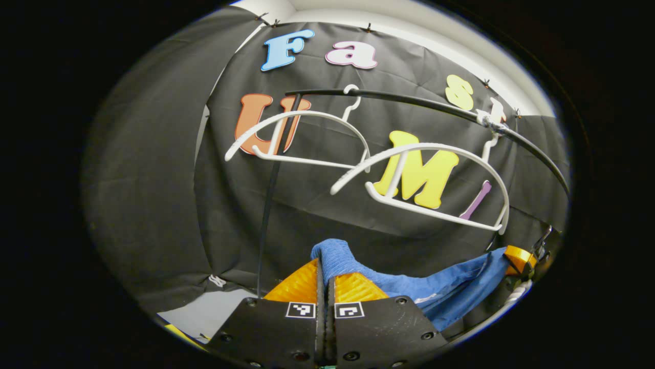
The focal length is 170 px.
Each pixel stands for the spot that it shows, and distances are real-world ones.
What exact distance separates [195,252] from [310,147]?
923 millimetres

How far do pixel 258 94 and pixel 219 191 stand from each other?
1.727ft

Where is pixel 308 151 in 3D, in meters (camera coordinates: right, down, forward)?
(-0.067, -0.154, 0.597)

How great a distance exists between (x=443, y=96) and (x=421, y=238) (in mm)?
737

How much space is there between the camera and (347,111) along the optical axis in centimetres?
27.2

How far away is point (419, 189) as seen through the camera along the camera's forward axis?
0.572m

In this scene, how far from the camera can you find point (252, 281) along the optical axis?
875 millimetres

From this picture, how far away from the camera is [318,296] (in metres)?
0.076

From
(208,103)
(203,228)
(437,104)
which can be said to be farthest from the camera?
(203,228)

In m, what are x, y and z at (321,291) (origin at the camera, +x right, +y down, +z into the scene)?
(-0.003, 0.072, 0.082)

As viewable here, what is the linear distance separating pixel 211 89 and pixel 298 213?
0.742 m

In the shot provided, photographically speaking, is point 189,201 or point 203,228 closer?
point 189,201

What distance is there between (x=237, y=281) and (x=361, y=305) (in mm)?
1257

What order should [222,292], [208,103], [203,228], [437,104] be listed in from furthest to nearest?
1. [222,292]
2. [203,228]
3. [208,103]
4. [437,104]

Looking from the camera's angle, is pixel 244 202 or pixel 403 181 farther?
pixel 244 202

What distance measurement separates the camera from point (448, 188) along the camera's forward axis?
543 millimetres

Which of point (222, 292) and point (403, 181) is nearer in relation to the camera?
point (403, 181)

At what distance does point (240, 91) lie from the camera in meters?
0.513

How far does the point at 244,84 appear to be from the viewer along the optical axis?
50.4cm

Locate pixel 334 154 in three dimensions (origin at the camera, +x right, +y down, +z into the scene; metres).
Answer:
(0.029, -0.142, 0.588)

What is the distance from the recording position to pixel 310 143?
58.7 cm

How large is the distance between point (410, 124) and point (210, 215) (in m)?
1.035

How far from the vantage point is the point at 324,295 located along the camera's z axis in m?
0.080
